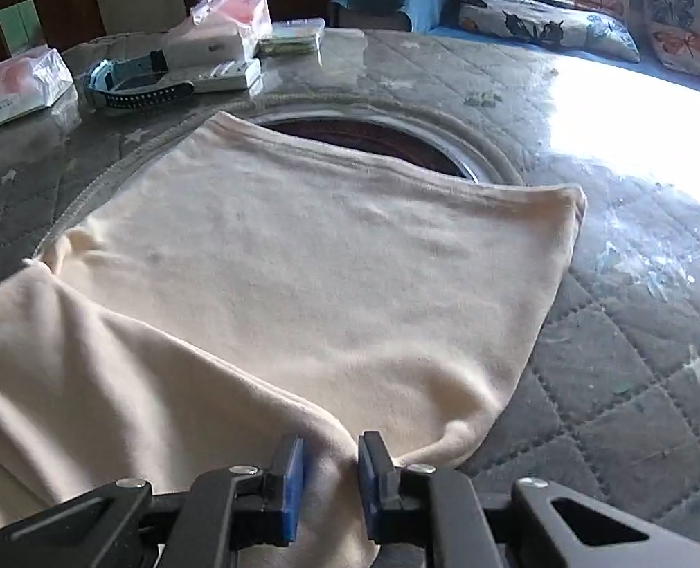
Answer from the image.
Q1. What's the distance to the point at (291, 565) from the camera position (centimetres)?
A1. about 13.4 cm

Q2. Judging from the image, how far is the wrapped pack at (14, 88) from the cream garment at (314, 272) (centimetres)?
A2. about 48.6 cm

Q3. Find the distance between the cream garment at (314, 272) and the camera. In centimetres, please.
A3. about 26.6 cm

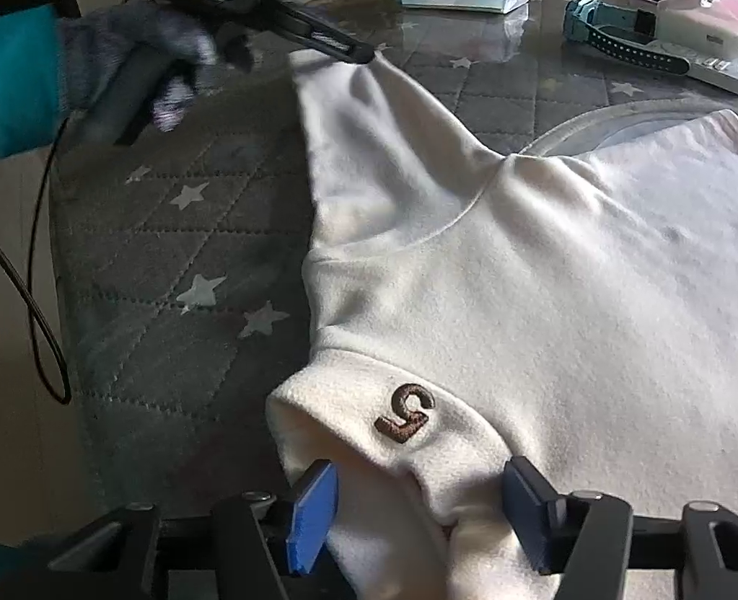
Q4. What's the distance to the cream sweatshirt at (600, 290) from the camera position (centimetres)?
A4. about 21.4 cm

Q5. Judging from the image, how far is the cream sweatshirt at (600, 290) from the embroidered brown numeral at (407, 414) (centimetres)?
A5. about 11.4 cm

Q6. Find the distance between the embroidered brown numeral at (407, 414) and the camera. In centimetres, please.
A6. about 15.3 cm

